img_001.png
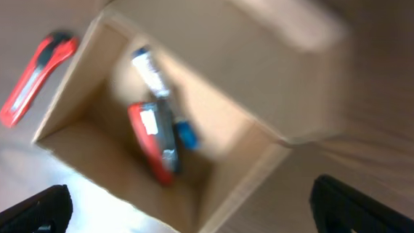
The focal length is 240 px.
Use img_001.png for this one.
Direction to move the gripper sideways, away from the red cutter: right.
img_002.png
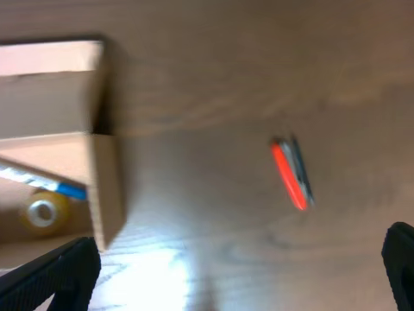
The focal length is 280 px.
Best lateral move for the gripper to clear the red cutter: left.
